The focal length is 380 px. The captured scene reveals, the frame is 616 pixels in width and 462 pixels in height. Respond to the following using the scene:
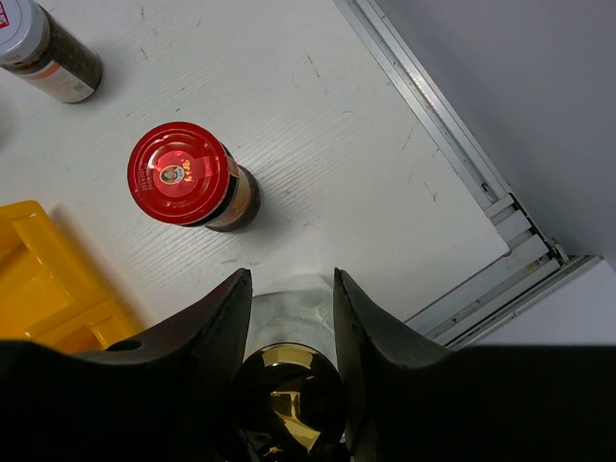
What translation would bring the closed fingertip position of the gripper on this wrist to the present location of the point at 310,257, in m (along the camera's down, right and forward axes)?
(0.004, 0.008, 0.218)

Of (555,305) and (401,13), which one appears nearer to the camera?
(555,305)

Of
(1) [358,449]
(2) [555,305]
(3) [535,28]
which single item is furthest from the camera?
(2) [555,305]

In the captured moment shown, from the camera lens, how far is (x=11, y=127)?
15.13 inches

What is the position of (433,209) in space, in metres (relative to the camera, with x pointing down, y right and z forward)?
(-0.027, 0.121, 0.364)

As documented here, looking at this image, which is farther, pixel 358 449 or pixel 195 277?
pixel 195 277

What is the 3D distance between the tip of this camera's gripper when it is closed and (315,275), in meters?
0.219

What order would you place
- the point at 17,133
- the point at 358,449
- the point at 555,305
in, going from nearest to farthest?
the point at 358,449
the point at 555,305
the point at 17,133

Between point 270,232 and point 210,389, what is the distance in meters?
0.288

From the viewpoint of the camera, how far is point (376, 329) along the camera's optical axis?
0.287 feet

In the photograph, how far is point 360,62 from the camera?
1.223 feet

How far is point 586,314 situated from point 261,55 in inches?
15.83

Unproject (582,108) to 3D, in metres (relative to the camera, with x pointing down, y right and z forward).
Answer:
(-0.094, 0.201, 0.273)

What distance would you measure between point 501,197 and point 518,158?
0.135 feet

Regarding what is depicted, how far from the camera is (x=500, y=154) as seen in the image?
0.388 metres

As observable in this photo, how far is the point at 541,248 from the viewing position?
1.233 ft

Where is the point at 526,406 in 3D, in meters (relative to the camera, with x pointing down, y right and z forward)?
(0.014, 0.018, 0.031)

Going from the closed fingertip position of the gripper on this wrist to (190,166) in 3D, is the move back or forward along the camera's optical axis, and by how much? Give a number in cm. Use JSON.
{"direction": "forward", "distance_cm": 8.9}

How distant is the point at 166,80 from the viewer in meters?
0.380

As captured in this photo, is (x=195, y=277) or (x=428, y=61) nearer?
(x=195, y=277)

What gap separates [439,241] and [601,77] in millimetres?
173

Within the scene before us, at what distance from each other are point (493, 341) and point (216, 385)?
335mm

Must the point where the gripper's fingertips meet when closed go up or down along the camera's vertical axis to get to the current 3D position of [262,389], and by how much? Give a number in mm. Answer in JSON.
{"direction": "down", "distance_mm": 24}

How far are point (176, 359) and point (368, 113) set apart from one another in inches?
13.66

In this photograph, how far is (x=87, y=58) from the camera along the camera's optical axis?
0.355 m

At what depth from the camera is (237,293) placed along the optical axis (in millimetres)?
117

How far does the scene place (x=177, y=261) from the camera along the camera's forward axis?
37.3 centimetres
